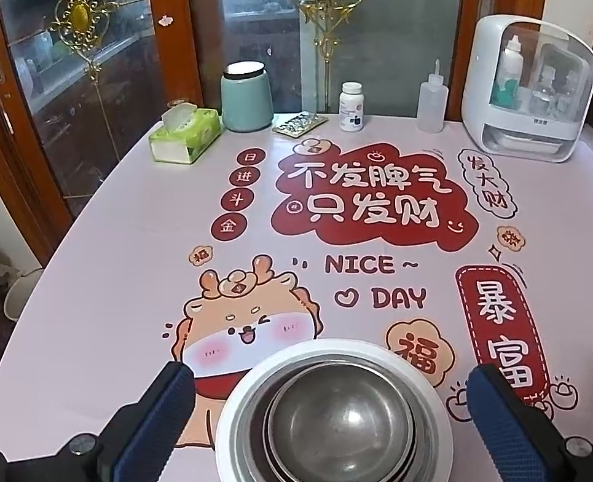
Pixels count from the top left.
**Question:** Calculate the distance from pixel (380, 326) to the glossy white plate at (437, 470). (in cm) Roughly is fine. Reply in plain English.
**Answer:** roughly 18 cm

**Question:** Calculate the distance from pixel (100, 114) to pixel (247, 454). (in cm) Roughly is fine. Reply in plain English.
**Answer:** roughly 102 cm

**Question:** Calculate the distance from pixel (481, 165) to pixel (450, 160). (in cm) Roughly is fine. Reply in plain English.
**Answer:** roughly 7 cm

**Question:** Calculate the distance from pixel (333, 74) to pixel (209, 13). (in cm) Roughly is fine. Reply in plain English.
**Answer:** roughly 33 cm

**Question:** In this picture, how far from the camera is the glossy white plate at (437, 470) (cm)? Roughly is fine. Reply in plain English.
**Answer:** 28 cm.

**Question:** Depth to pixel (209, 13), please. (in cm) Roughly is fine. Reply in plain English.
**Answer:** Looks like 74 cm.

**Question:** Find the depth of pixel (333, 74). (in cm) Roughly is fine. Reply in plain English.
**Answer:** I'd estimate 83 cm.

